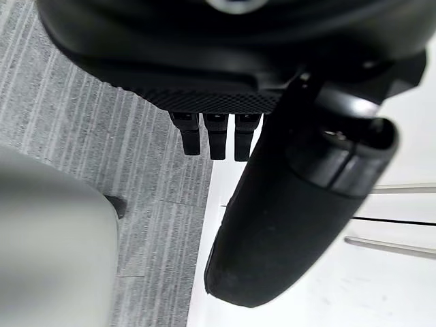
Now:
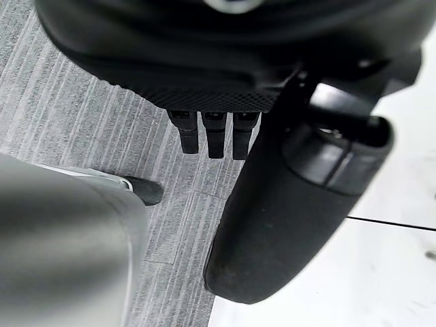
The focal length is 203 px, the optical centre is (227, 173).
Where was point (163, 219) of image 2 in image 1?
[129, 233]
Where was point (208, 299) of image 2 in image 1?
[183, 304]
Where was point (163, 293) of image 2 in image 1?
[137, 306]
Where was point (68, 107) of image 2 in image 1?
[12, 129]
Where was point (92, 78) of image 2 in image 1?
[37, 96]
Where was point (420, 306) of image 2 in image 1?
[348, 282]
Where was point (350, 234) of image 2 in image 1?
hidden
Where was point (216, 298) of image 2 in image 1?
[191, 301]
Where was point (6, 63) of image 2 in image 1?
out of view
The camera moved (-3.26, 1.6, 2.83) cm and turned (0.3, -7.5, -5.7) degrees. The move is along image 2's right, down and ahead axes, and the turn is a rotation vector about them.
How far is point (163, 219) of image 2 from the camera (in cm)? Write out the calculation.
Match in image 1: (129, 233)
Lens distortion: small
Corrected for the turn = (129, 233) rotated by (-0.3, 7.5, 5.7) degrees = (155, 223)
Shift in x = 155 - 163 = -8 px, too small to triangulate
Depth by eye ≈ 56.5 cm
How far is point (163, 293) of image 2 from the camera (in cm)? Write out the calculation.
Match in image 1: (137, 306)
Lens distortion: small
Corrected for the turn = (137, 306) rotated by (-0.3, 7.5, 5.7) degrees = (155, 293)
Shift in x = 155 - 163 = -8 px, too small to triangulate
Depth by eye ≈ 56.1 cm
